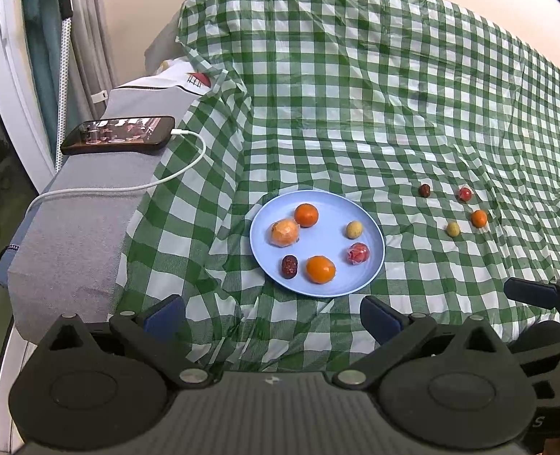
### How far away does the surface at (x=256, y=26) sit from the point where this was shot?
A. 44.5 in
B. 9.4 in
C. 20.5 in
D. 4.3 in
C.

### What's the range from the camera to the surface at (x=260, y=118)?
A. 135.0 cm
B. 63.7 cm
B.

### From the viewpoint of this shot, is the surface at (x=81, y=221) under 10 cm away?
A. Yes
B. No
B.

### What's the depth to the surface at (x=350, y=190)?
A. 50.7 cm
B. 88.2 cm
A.

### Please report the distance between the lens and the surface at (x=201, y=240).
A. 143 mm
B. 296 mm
B.

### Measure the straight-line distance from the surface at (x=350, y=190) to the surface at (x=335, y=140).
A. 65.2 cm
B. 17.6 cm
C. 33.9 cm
B.

